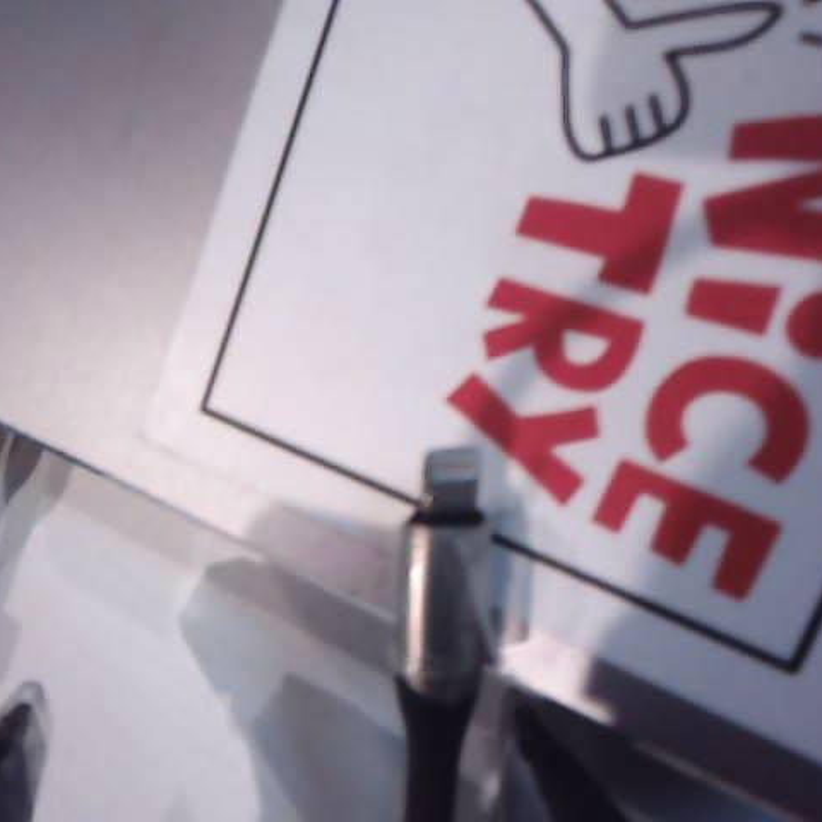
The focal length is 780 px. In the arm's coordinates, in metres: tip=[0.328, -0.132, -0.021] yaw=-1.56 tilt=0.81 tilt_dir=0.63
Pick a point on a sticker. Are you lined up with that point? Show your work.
Sticker: at (530, 257)
Spot straight below the gripper: (361, 687)
Error right in the image ≈ 0.032 m
Error up in the image ≈ 0.055 m
Image right, in the arm's axes = (cos(yaw), sin(yaw)) = (cos(-1.56), sin(-1.56)) = (0.011, -1.000)
Image up, in the arm's axes = (-sin(yaw), cos(yaw)) = (1.000, 0.011)
Move = error right × image right + error up × image up = 0.032 × (0.011, -1.000) + 0.055 × (1.000, 0.011) = (0.055, -0.031) m
New position = tip + move = (0.328, -0.132) + (0.055, -0.031) = (0.383, -0.163) m
Distance to move = √(0.055² + (-0.031)²) = 0.063 m
Lined up (within 0.02 m)? 0.063 ≥ 0.02, so no
